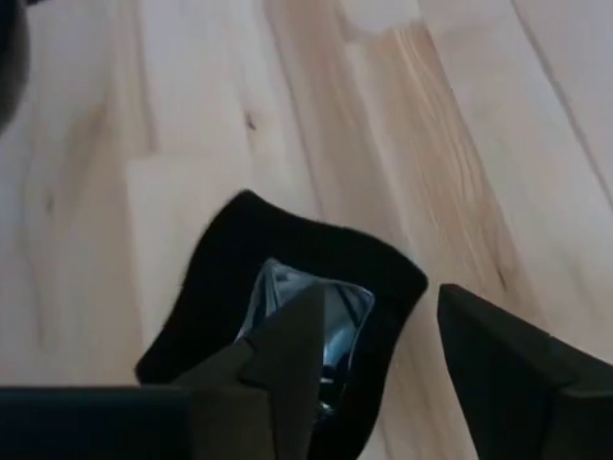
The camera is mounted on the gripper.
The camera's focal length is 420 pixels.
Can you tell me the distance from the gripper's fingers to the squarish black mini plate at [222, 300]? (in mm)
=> 90 millimeters
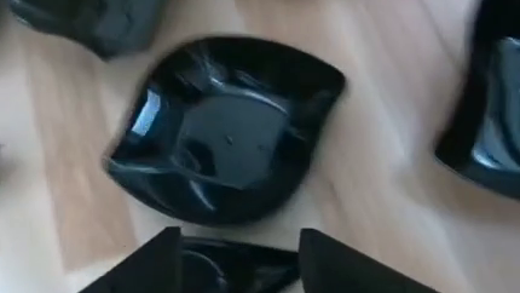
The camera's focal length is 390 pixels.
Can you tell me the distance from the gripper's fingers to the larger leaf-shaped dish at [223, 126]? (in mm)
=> 73 millimeters
